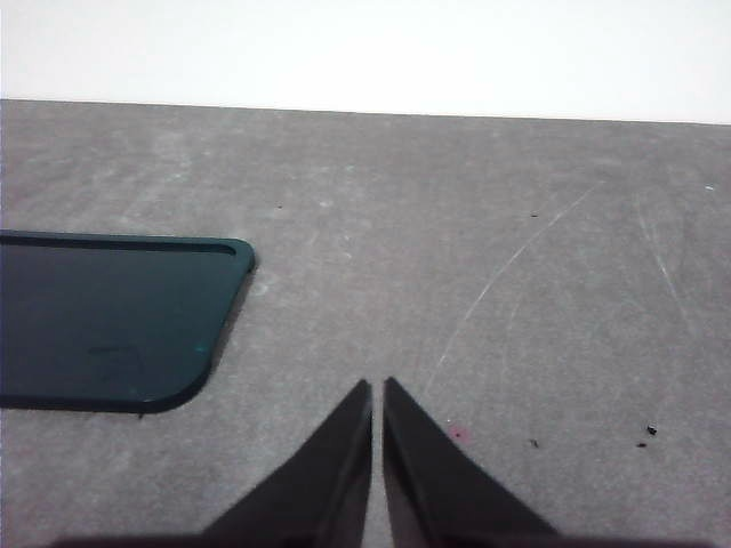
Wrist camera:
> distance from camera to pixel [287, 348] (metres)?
About 0.304 metres
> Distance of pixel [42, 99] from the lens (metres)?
About 0.688 metres
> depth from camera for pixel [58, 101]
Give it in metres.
About 0.690 metres
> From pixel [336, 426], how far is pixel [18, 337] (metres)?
About 0.286 metres
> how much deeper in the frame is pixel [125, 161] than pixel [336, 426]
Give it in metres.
About 0.430 metres
